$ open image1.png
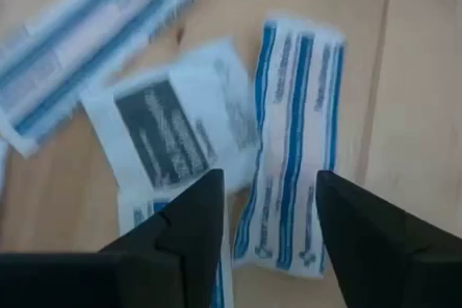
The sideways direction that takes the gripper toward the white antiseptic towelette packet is left.
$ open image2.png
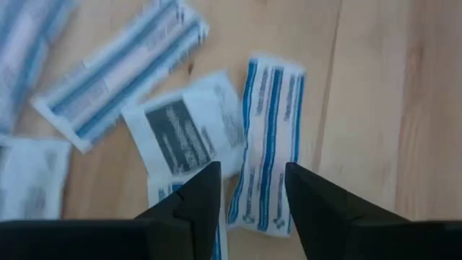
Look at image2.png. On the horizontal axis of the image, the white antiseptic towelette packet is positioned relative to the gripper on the left.
